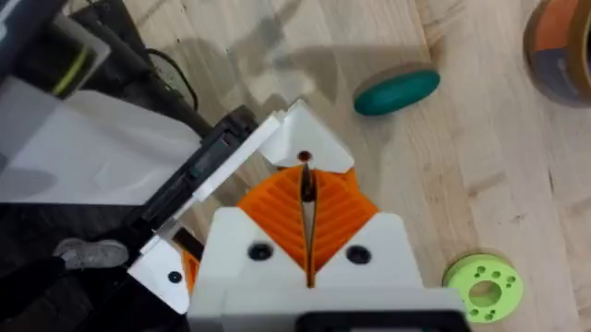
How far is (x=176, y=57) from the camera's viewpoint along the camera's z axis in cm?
37.3

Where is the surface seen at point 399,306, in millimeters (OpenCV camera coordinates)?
(28, 41, 94)

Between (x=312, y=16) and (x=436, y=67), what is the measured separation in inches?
5.51

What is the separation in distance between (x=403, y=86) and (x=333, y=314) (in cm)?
28.0

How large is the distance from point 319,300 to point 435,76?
0.298m

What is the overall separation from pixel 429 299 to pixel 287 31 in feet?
1.042

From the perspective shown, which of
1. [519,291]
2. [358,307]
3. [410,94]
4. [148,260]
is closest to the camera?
[358,307]

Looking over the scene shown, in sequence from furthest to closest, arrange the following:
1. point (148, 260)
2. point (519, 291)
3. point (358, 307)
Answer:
point (519, 291) > point (148, 260) > point (358, 307)

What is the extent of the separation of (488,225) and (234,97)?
33.1cm

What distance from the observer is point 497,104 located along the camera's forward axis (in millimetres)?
358

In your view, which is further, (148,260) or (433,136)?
(433,136)

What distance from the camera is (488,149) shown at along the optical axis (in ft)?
1.223

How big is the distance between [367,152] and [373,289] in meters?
0.292

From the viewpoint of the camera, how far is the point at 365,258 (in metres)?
0.116

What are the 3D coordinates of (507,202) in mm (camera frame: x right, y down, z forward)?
(239, 48, 388)

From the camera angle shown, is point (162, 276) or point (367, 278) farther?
point (162, 276)

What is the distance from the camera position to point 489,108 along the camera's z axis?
14.18 inches

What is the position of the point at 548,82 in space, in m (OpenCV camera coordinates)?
(0.229, -0.073, 0.310)

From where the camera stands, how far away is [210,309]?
0.317 ft

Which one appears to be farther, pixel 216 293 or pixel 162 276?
pixel 162 276

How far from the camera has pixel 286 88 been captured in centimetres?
37.2

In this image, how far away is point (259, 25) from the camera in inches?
14.03

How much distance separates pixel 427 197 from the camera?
1.293 feet
